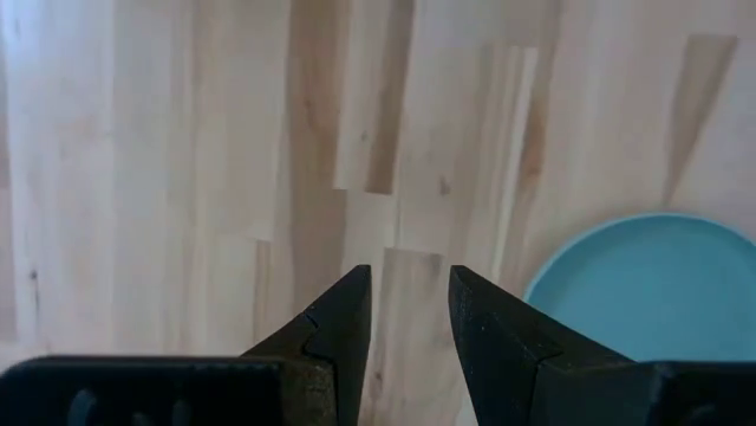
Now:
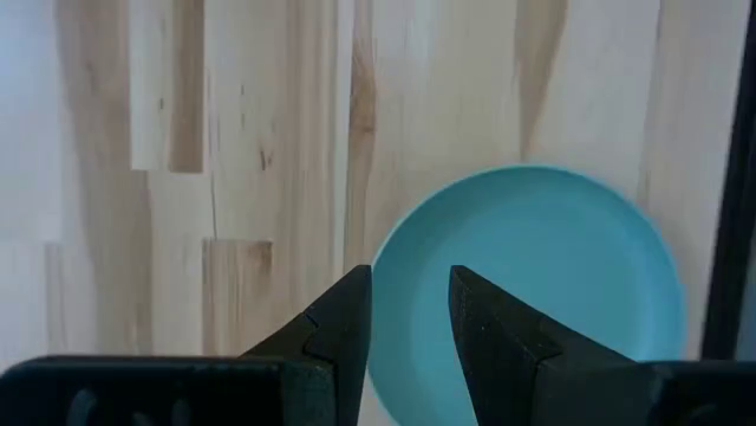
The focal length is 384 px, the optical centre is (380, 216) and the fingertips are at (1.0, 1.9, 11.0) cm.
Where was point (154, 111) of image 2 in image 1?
[357, 143]
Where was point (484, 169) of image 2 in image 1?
[633, 215]
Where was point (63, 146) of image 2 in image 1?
[279, 165]
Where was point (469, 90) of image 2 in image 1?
[626, 142]
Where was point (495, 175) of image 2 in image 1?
[641, 221]
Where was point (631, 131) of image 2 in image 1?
out of view
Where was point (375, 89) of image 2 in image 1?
[544, 137]
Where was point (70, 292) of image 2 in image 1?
[272, 281]
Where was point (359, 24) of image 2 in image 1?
[538, 82]
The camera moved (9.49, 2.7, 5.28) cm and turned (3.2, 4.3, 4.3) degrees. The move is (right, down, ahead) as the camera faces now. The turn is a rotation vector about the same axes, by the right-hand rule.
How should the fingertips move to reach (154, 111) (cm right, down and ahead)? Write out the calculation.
In image 1: (357, 143)
Lens distortion: small
With the camera's turn undone = (357, 143) rotated by (-3.2, -4.3, -4.3) degrees = (324, 168)
Disparity in x = 324 − 154 = 170 px
Pixels from centre = 324 − 380 = -56 px
Depth = (focal length × move right − pixels from centre × move ahead) / disparity = (384 × 9.49 − (-56) × 5.28) / 170 = (3644.16 − (-295.68)) / 170 = 3939.84 / 170 = 23.2 cm
Right of the camera ≈ -13.8 cm
Down from the camera ≈ -6.4 cm
Offset = (right, down, depth) − fingertips = (-13.8, -6.4, 23.2) − (1.0, 1.9, 11.0) = (-14.8, -8.3, 12.2) cm
Between the fingers? no
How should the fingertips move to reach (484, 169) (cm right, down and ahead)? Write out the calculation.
In image 1: (633, 215)
Lens distortion: small
With the camera's turn undone = (633, 215) rotated by (-3.2, -4.3, -4.3) degrees = (594, 219)
Disparity in x = 594 − 484 = 110 px
Pixels from centre = 594 − 380 = 214 px
Depth = (focal length × move right − pixels from centre × move ahead) / disparity = (384 × 9.49 − 214 × 5.28) / 110 = (3644.16 − 1129.92) / 110 = 2514.24 / 110 = 22.9 cm
Right of the camera = (x − centre x) × depth / focal length = (484 − 380) × 22.9 / 384 = 6.2 cm
Down from the camera = (y − centre y) × depth / focal length = (169 − 216) × 22.9 / 384 = -2.8 cm
Offset = (right, down, depth) − fingertips = (6.2, -2.8, 22.9) − (1.0, 1.9, 11.0) = (5.2, -4.7, 11.9) cm
Between the fingers? no
